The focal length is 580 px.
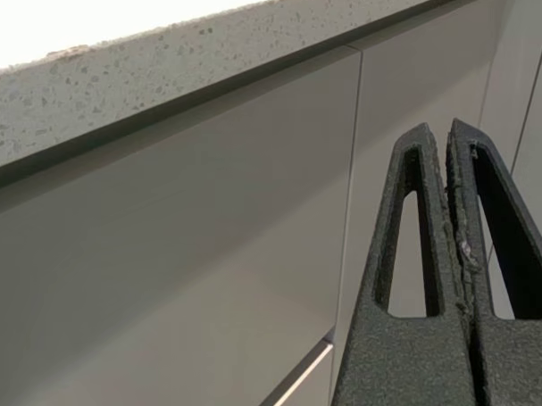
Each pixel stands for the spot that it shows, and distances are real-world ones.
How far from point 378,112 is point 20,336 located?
0.329 meters

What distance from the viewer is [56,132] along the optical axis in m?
0.238

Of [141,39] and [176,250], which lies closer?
[141,39]

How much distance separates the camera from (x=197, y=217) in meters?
0.366

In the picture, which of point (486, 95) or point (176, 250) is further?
point (486, 95)

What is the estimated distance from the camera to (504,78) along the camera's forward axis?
75.2cm

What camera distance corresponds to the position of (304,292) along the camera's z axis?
52.8cm

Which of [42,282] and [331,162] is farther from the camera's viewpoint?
[331,162]

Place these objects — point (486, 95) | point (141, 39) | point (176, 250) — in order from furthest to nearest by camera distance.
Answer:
point (486, 95) > point (176, 250) > point (141, 39)

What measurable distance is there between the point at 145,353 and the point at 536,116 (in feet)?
2.011

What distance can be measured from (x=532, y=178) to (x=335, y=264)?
40.8 centimetres

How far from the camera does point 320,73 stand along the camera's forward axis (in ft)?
1.357

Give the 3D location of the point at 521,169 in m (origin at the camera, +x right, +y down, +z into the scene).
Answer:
(0.365, -0.047, 0.799)

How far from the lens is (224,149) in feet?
1.180

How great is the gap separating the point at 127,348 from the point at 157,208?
3.48 inches

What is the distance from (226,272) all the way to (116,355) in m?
0.089

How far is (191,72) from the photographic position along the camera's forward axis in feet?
0.918

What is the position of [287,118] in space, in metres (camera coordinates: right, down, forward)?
(0.012, -0.058, 0.401)

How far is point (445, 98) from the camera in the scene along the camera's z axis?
0.630 m

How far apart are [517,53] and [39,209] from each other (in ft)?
2.138

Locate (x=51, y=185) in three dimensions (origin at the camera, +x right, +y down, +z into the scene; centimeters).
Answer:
(-9.3, -0.8, 27.5)

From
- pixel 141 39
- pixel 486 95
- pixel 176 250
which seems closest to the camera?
pixel 141 39

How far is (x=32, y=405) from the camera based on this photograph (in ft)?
1.062
